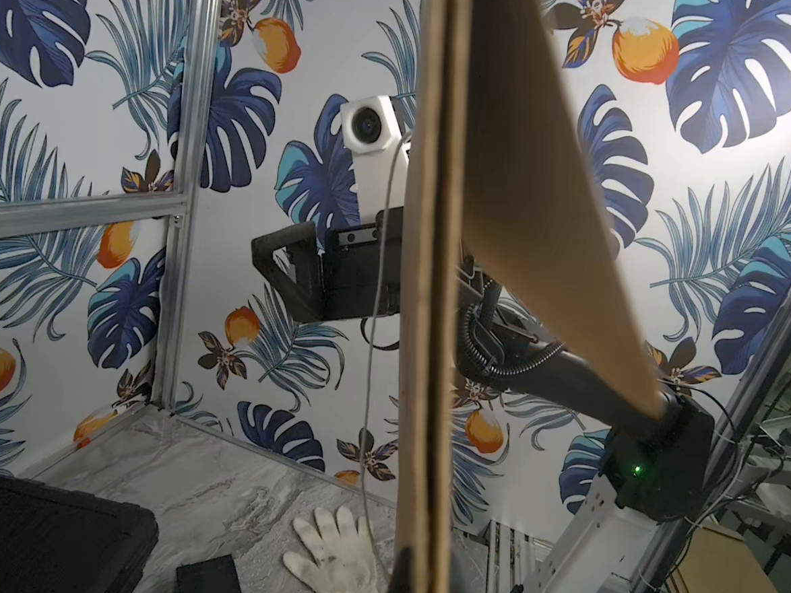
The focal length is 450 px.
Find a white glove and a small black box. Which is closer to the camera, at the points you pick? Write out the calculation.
White glove: pixel (341, 575), depth ≈ 69.7 cm
Small black box: pixel (207, 586), depth ≈ 58.1 cm
Depths: 58.1 < 69.7
Answer: small black box
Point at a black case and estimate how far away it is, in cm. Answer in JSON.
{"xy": [62, 547], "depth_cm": 53.4}
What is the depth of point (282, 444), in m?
0.957
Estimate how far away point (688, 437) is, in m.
0.447
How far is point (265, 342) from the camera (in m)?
0.899
